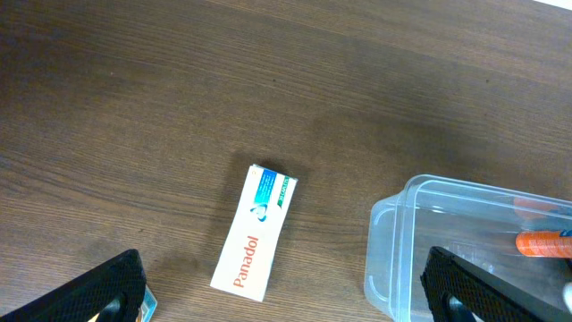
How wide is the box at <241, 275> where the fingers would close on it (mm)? 47 millimeters
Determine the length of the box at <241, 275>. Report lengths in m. 0.120 meters
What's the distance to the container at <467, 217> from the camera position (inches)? 13.6 inches
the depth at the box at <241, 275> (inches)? 10.7 inches
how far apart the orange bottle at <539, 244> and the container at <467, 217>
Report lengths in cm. 7.0 centimeters
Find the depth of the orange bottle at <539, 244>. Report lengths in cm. 31.2 centimeters
